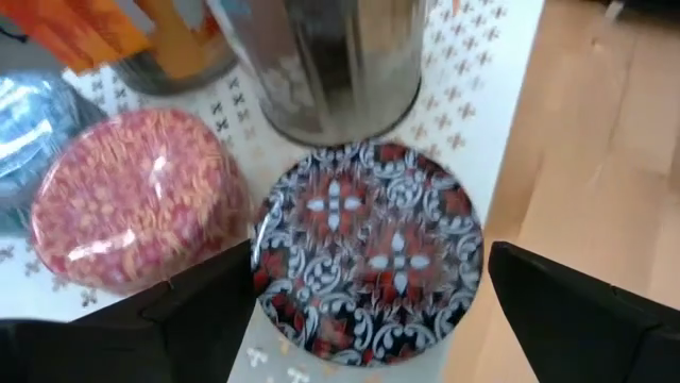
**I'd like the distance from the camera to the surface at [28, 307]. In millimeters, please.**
136 millimeters

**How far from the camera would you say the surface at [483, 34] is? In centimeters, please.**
16.8 centimeters

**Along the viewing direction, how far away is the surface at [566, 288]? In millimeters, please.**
74 millimeters

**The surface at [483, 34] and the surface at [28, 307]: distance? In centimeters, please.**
23.3 centimeters

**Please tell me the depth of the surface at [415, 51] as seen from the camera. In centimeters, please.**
13.1 centimeters

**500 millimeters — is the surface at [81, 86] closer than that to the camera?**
yes

